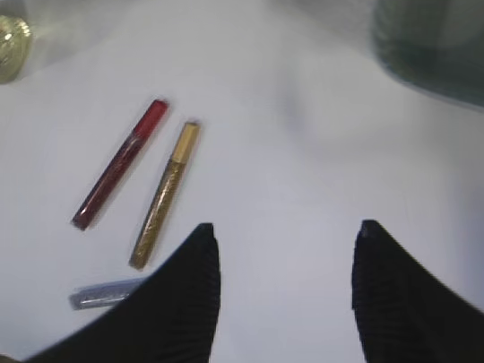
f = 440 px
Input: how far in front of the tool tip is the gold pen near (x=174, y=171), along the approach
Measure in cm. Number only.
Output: 21.9
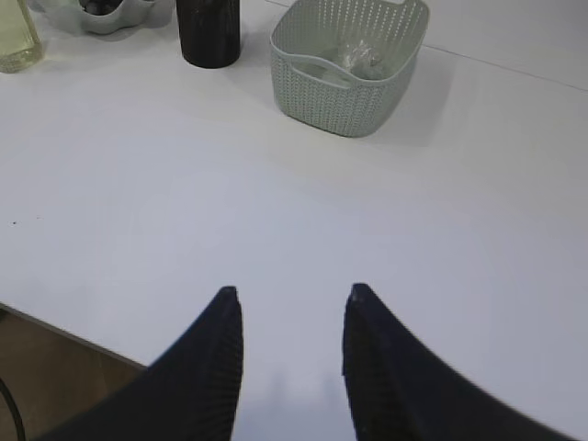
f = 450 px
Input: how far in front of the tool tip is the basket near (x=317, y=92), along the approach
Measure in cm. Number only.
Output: 38.9
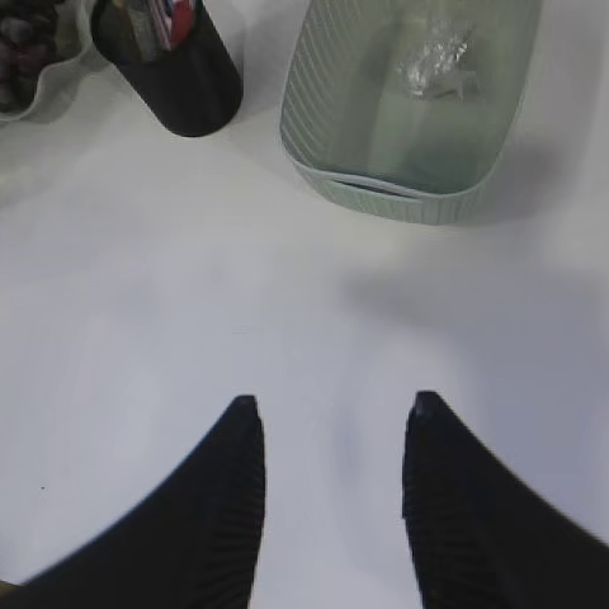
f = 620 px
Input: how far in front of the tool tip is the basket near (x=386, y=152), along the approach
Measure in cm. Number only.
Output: 38.9
